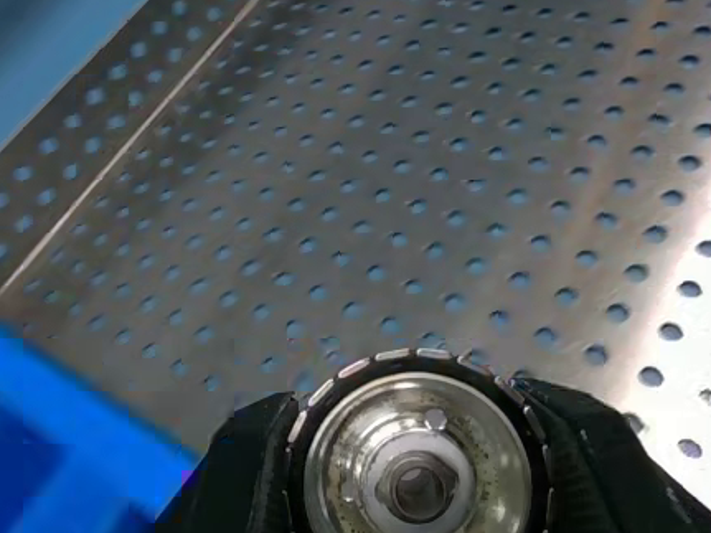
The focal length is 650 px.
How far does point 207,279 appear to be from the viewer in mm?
254

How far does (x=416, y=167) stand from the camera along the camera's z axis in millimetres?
256

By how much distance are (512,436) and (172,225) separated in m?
0.214

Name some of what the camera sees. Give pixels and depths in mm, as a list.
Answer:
- metal roller (416,485): 88 mm

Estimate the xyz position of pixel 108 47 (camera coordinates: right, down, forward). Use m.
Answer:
(-0.123, -0.109, 0.327)

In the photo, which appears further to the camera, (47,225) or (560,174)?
(47,225)

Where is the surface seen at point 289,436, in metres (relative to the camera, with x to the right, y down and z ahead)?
(-0.010, 0.025, 0.093)

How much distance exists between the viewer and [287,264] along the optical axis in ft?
0.814

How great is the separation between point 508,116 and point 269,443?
8.11 inches

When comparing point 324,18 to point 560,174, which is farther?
point 324,18

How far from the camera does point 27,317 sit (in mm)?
264

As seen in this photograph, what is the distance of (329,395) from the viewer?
94mm

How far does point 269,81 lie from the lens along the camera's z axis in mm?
309

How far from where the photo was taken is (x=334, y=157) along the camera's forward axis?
27.3cm

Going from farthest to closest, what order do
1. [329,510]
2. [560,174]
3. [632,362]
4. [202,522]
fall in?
1. [560,174]
2. [632,362]
3. [329,510]
4. [202,522]

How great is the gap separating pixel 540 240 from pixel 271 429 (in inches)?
6.35

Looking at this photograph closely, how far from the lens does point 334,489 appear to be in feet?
0.294

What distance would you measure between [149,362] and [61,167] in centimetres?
12.2
